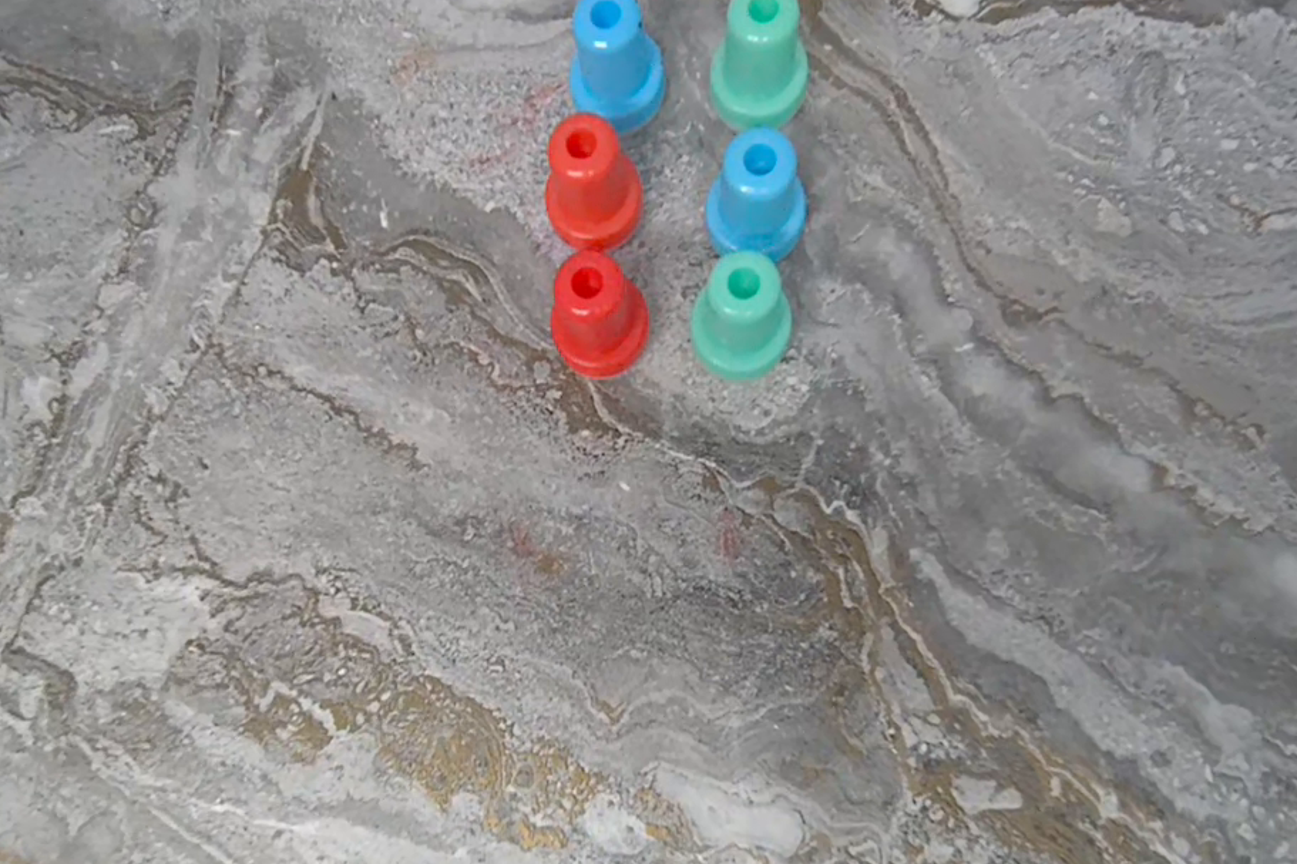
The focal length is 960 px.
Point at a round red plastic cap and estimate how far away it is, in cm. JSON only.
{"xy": [595, 295], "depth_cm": 23.6}
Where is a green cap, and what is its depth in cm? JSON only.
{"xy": [738, 308], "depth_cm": 22.4}
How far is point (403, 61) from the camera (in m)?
0.283
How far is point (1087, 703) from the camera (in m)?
0.236
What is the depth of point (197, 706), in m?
0.263
